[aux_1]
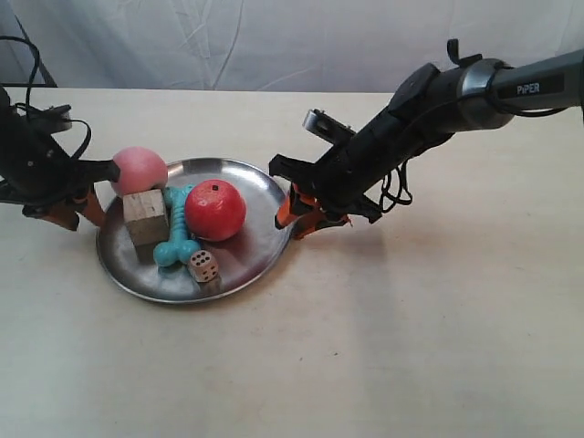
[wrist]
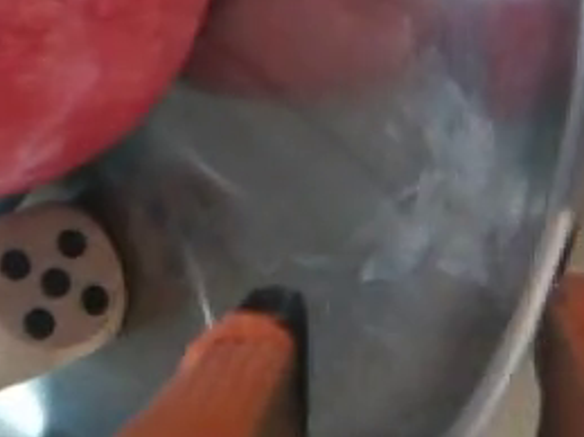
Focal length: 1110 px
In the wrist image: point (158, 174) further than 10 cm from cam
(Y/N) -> Y
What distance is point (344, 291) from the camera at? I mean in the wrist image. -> 17.4 cm
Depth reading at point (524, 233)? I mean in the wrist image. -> 14.5 cm
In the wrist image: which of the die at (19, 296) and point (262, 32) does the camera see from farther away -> The die at (19, 296)
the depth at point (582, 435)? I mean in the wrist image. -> 9.9 cm
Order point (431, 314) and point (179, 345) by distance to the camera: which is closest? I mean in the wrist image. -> Point (431, 314)
